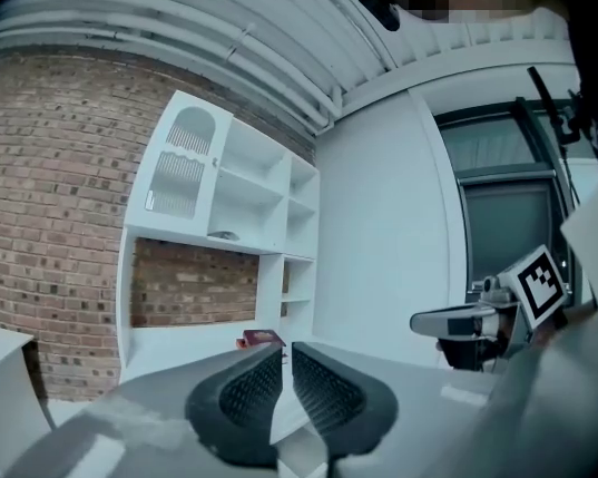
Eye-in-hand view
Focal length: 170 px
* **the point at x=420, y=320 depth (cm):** 17.1
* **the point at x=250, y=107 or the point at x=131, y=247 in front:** point at x=131, y=247
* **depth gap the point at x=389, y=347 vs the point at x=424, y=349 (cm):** 13.8
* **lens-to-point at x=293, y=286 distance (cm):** 112.8
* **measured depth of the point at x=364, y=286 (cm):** 107.7
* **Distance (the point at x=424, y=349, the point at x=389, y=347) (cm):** 21.8
